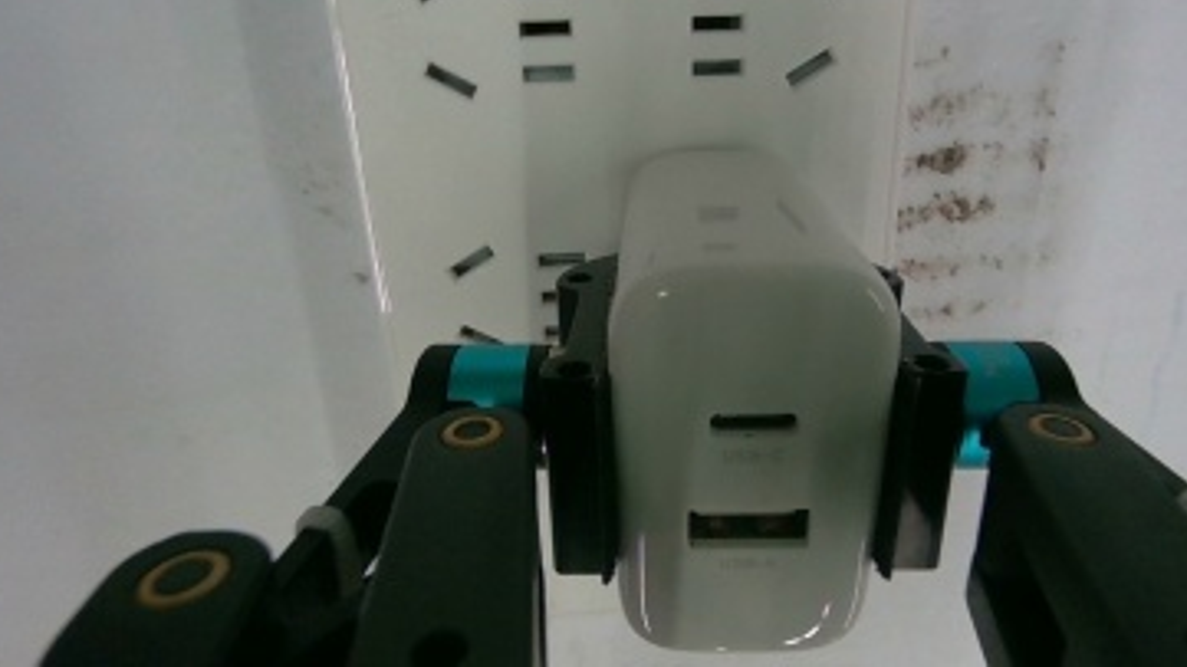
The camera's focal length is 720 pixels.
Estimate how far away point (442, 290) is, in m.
0.12
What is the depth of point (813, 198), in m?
0.08
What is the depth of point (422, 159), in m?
0.11
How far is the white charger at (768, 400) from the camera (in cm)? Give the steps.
True size ≈ 2.9 cm
Endpoints: (613, 400), (889, 400)
Size in pixels = 889 − 613 = 276 px
Distance from the camera = focal length × true size / size in pixels = 720 × 2.9 / 276 = 7.6 cm
